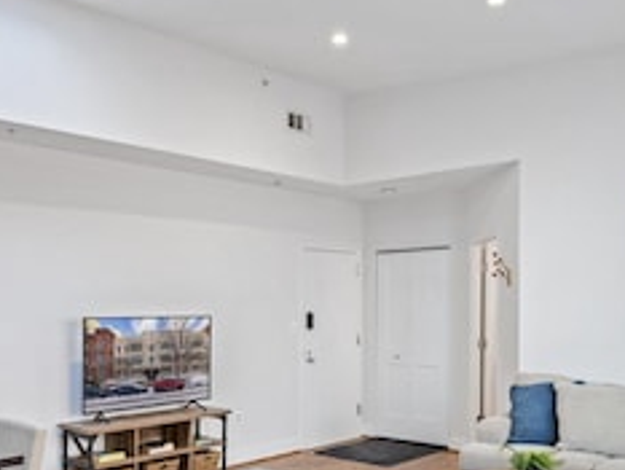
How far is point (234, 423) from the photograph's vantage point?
21.0 feet

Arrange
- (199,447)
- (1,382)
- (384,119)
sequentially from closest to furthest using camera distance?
(1,382)
(199,447)
(384,119)

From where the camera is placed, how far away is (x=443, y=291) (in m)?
7.35

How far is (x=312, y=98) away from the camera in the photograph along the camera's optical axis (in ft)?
21.9

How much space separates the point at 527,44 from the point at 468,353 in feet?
9.22

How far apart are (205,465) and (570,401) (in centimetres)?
270

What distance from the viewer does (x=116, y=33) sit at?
513 centimetres

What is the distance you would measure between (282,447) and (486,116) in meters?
3.31

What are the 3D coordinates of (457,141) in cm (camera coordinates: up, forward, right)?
(73, 641, 115)

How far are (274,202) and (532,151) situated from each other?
7.26 ft

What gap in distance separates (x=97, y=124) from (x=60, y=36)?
566 millimetres

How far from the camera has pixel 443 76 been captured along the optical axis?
6.45 meters

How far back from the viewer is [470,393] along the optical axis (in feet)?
23.2

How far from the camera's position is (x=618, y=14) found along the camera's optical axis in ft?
16.9

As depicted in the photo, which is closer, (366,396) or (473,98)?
(473,98)

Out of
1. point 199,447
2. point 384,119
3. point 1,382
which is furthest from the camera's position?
point 384,119

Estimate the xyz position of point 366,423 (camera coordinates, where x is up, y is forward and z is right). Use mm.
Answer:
(-1935, 7728, 533)

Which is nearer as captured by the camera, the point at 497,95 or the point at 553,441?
the point at 553,441

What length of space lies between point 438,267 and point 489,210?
85cm

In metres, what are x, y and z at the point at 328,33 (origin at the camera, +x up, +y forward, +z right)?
(1.35, 5.48, 0.09)

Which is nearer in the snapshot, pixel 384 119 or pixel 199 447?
pixel 199 447

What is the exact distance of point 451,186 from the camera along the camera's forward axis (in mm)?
7268

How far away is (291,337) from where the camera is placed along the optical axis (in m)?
6.97
